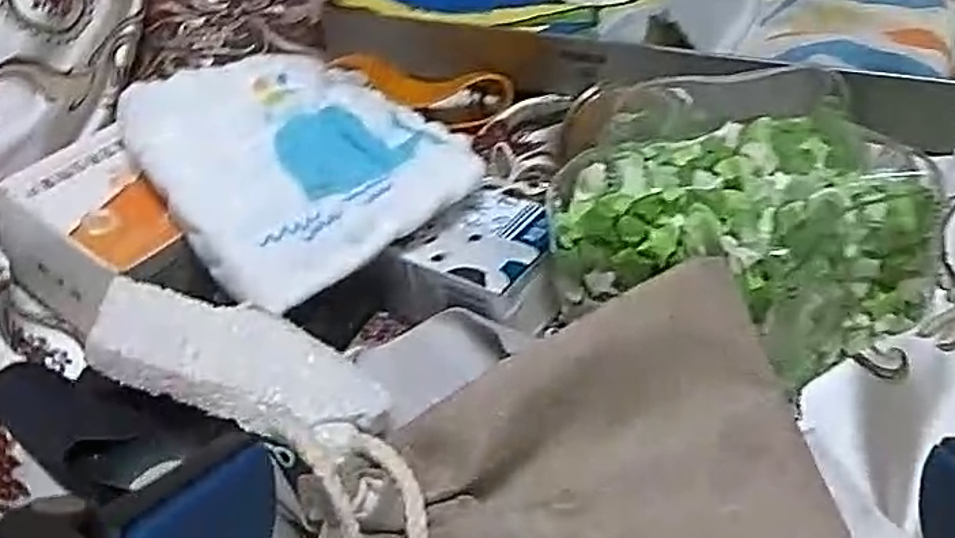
- From the camera's view, would pushing the blue whale on its right side make it slide toward the beige drawstring pouch?
- No
- Would the blue whale get closer to the centre if the camera's view shifted left?
- Yes
- If a marble started at the beige drawstring pouch and rolled straight toward the left edge of the photo, would it cross the photo's centre line?
- Yes
